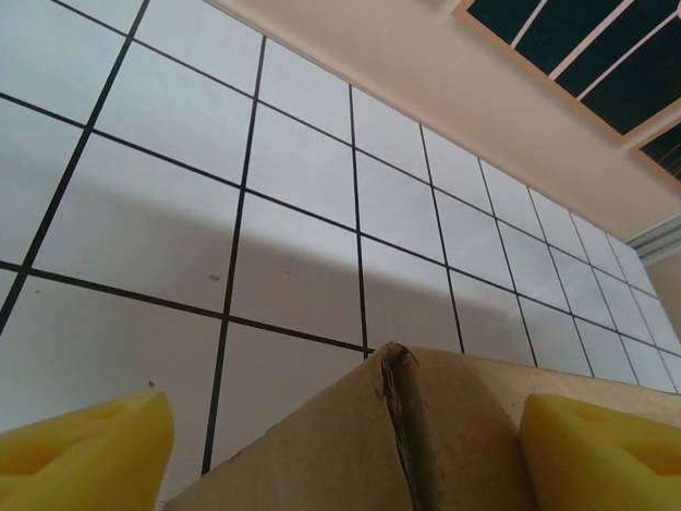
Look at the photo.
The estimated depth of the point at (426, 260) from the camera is 384 millimetres.
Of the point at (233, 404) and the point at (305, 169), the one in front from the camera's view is the point at (233, 404).
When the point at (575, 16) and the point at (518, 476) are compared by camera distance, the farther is the point at (575, 16).
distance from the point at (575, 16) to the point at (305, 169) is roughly 343 millimetres
